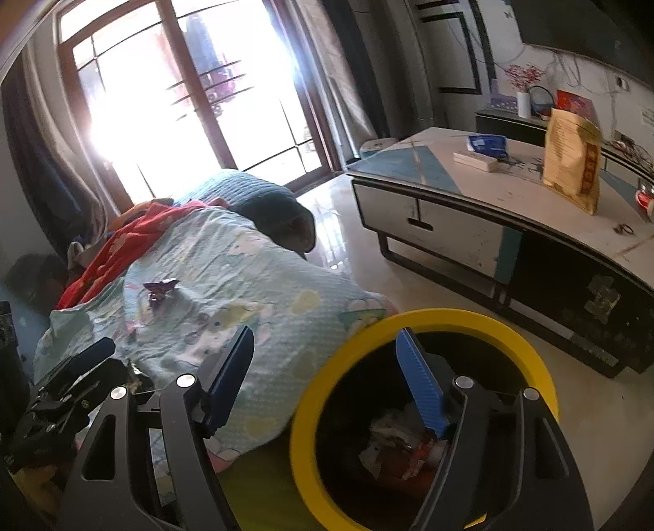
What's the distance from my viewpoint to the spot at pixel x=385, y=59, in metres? 1.55 metres
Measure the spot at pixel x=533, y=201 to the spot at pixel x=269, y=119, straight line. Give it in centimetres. 187 centimetres
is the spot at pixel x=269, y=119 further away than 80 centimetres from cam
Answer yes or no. yes
